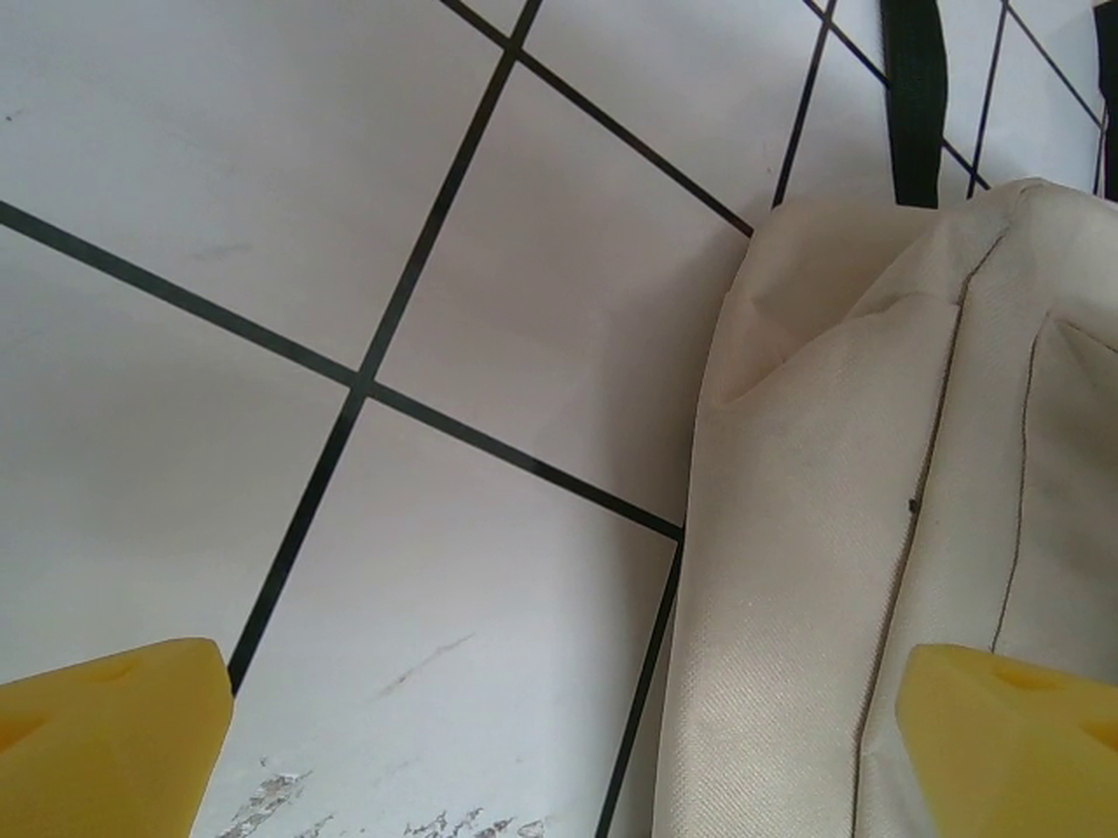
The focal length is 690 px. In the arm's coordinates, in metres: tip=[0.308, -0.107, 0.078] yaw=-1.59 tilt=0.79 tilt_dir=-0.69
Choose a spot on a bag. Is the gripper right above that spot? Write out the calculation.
Bag: pixel (821, 526)
Spot straight below the gripper: (395, 613)
Error right in the picture ~ 0.075 m
Error up in the picture ~ 0.019 m
Picture right, in the arm's axes = (cos(yaw), sin(yaw)) = (cos(-1.59), sin(-1.59)) = (-0.019, -1.000)
Picture up, in the arm's axes = (-sin(yaw), cos(yaw)) = (1.000, -0.019)
Move = error right * picture right + error up * picture up = 0.075 * (-0.019, -1.000) + 0.019 * (1.000, -0.019) = (0.018, -0.075) m
Target = tip + move = (0.308, -0.107) + (0.018, -0.075) = (0.326, -0.182) m
Distance to move = sqrt(0.018**2 + (-0.075)**2) = 0.077 m
Lined up (within 0.02 m)? 0.077 >= 0.02, so no
